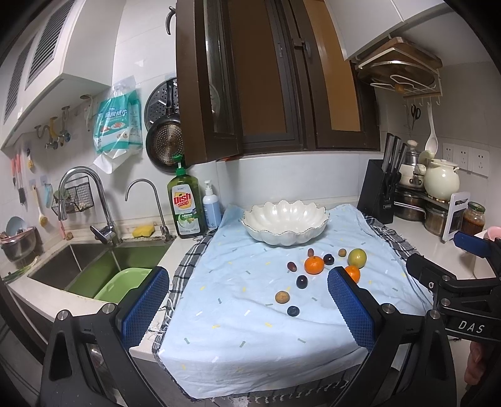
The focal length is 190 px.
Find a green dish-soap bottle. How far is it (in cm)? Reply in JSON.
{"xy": [187, 208], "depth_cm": 64.6}
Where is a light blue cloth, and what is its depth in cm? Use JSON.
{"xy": [230, 339], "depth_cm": 27.2}
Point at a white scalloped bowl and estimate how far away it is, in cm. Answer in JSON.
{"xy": [282, 224], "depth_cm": 69.4}
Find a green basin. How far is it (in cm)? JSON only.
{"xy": [129, 279], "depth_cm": 68.4}
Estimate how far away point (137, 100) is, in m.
0.59
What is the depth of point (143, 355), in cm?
23.9
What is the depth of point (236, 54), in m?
0.68
